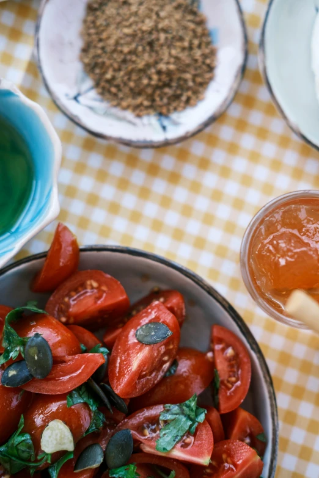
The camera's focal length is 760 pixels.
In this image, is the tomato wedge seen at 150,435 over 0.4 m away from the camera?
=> no
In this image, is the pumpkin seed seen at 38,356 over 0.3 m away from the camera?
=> no
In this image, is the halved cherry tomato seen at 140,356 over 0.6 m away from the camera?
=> no
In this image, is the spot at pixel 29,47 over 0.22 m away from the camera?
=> yes
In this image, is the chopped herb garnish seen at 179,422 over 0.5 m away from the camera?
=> no
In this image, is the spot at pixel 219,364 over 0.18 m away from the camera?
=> yes
